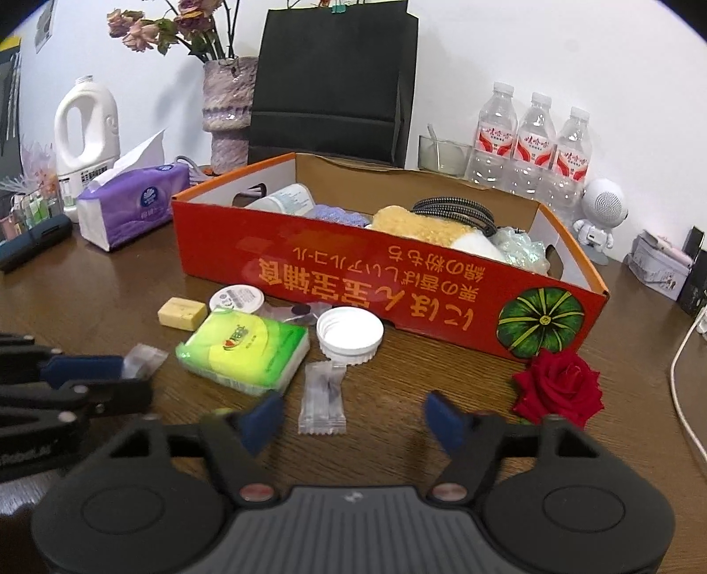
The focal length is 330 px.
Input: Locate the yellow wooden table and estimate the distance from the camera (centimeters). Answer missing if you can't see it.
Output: missing
Input: Does this frame include the red box? Yes or no?
Output: Yes
